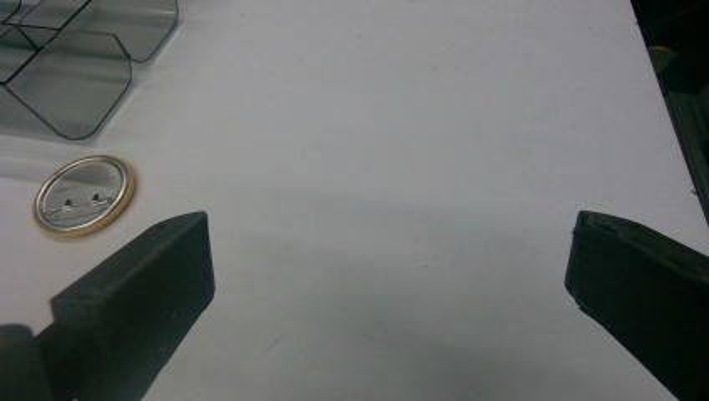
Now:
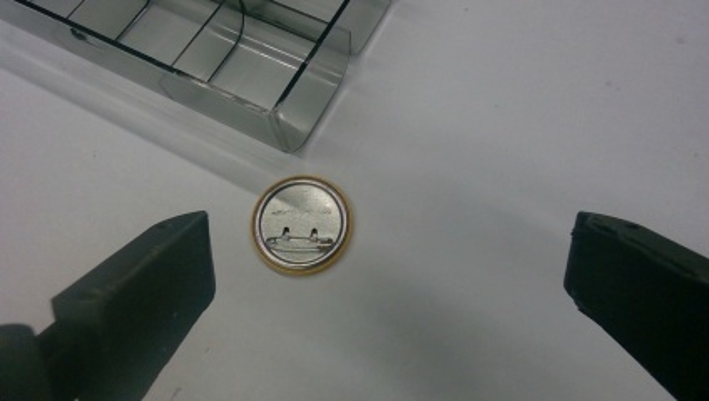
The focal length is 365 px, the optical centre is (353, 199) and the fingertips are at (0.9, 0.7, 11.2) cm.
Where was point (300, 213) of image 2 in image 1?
[83, 185]
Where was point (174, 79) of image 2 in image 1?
out of view
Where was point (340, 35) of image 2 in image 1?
[101, 39]
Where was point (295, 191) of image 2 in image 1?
[79, 170]
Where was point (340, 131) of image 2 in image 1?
[133, 121]
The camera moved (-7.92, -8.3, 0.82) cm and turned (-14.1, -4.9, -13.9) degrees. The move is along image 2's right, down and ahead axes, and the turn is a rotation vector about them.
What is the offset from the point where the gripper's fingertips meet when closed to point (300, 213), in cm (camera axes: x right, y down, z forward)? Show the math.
In image 1: (83, 185)
Lens distortion: small
Without the rotation = (83, 185) rotated by (14.1, 4.9, 13.9) degrees = (136, 34)
Shift in y = 34 − 213 = -179 px
Pixels from centre = 34 − 199 = -165 px
Depth = (focal length × move down − pixels from centre × move ahead) ÷ shift = (365 × (-8.3) − (-165) × 0.82) ÷ (-179) = (-3029.5 − (-135.3)) ÷ (-179) = -2894.2 ÷ (-179) = 16.2 cm
Right of the camera = (x − centre x) × depth ÷ focal length = (300 − 353) × 16.2 ÷ 365 = -2.4 cm
Down from the camera = (y − centre y) × depth ÷ focal length = (213 − 199) × 16.2 ÷ 365 = 0.6 cm
Offset = (right, down, depth) − fingertips = (-2.4, 0.6, 16.2) − (0.9, 0.7, 11.2) = (-3.3, -0.1, 5.0) cm
If I closed now, would that point be between the fingertips? no
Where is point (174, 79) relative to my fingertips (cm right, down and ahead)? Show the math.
In image 1: out of view, so can't triangulate
Estimated depth ≈ 13.7 cm
Right of the camera = (x − centre x) × depth ÷ focal length = (174 − 353) × 13.7 ÷ 365 = -6.7 cm
Down from the camera = (y − centre y) × depth ÷ focal length = (79 − 199) × 13.7 ÷ 365 = -4.5 cm
Offset = (right, down, depth) − fingertips = (-6.7, -4.5, 13.7) − (0.9, 0.7, 11.2) = (-7.6, -5.2, 2.5) cm
If I closed now, would that point be between the fingertips? no
